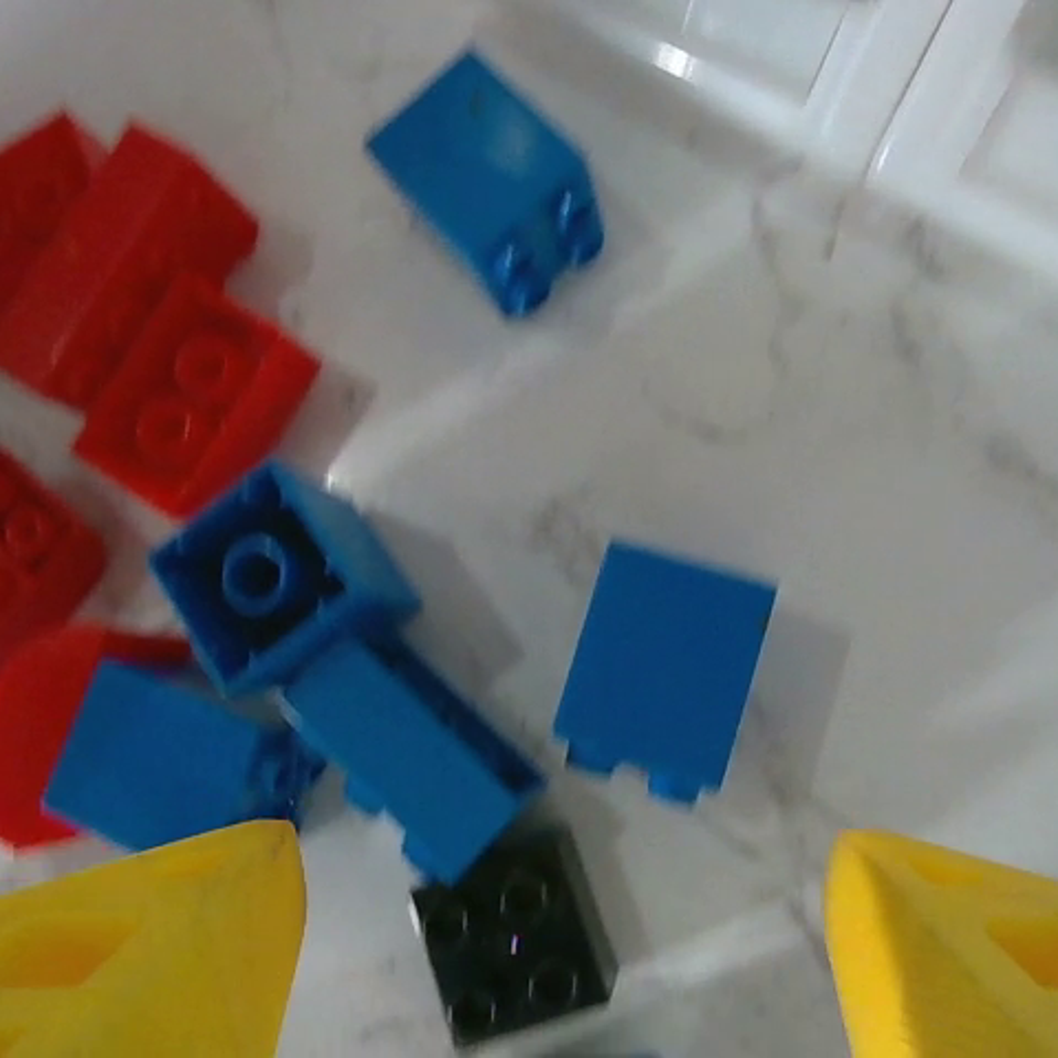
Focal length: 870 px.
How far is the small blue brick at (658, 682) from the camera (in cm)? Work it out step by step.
Actual size ≈ 3.7 cm
Edges: (635, 763), (693, 565)
Size in the image = √((693 − 635)² + (763 − 565)²) = 206 px
Distance from the camera = focal length × actual size / size in the image = 870 × 3.7 / 206 = 15.6 cm
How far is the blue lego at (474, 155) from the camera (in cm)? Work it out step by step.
Actual size ≈ 4.7 cm
Edges: (421, 92), (569, 267)
Size in the image = √((569 − 421)² + (267 − 92)²) = 229 px
Distance from the camera = focal length × actual size / size in the image = 870 × 4.7 / 229 = 17.9 cm
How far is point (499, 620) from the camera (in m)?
0.19
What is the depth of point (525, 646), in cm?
19.1
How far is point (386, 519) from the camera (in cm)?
20.1
